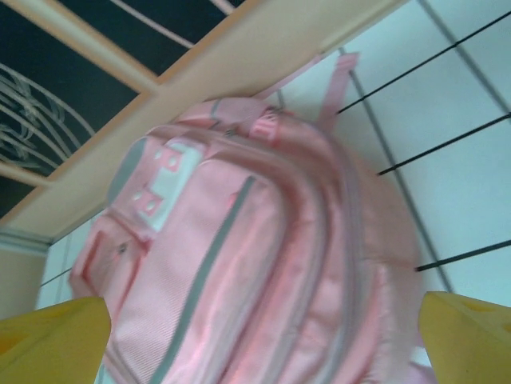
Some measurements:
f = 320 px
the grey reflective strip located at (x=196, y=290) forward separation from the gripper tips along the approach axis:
14.1cm
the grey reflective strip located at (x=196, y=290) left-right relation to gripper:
left
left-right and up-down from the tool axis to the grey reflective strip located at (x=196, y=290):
left: 5.4cm, then down: 12.3cm
